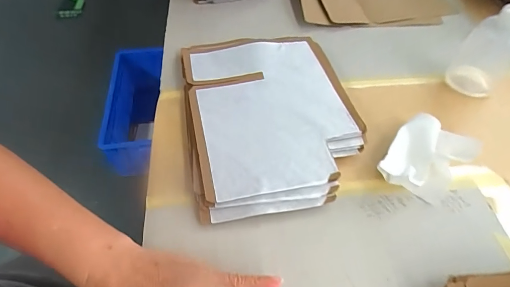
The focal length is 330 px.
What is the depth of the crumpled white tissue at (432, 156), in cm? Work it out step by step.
Opposite edges: (435, 117), (393, 184)
True span ≈ 8.9 cm
Span in pixels = √((435 - 393)² + (184 - 117)²) = 79 px
Distance from the camera = focal length × true span / span in pixels = 330 × 8.9 / 79 = 37.2 cm
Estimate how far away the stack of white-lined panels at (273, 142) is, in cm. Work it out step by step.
Opposite edges: (273, 38), (273, 213)
True span ≈ 22.1 cm
Span in pixels = 213 - 38 = 175 px
Distance from the camera = focal length × true span / span in pixels = 330 × 22.1 / 175 = 41.7 cm
